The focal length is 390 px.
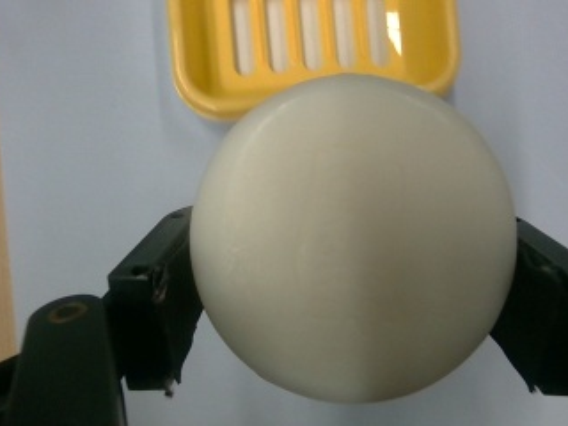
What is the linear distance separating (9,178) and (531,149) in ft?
0.921

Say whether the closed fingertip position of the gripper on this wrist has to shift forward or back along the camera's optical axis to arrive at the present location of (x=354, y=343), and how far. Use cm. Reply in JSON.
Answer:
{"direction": "back", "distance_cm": 5.2}

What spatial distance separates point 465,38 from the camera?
0.685ft

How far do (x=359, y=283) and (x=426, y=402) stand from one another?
192mm

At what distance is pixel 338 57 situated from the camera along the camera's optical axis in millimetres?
197

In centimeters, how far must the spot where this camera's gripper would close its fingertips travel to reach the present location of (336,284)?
5.4

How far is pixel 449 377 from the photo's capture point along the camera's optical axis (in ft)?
0.693

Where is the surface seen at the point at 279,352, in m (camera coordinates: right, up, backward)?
(-0.001, -0.022, -0.061)

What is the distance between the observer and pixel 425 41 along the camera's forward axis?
0.186 meters

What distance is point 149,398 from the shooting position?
0.205 metres

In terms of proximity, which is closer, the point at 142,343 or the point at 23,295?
the point at 142,343

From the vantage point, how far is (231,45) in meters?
0.195

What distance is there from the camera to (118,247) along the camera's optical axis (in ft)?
0.669

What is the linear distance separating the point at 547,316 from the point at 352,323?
0.034 m

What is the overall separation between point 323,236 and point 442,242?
18 mm

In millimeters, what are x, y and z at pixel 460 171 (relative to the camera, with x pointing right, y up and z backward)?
(28, 7, -59)

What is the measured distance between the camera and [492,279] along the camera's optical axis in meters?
0.061

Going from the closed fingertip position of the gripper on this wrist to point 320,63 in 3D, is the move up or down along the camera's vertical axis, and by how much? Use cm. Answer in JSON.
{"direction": "up", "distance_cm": 8.3}

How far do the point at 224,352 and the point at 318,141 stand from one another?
174 mm

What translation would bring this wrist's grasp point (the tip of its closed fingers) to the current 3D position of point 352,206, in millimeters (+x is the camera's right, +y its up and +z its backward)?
(-3, 7, 54)

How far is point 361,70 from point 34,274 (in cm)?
19.9

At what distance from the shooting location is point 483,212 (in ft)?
0.195

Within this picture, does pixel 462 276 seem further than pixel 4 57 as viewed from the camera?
No

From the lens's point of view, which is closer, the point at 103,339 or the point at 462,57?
the point at 103,339

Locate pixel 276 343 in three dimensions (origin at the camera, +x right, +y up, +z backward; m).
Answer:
(-0.001, -0.021, -0.061)
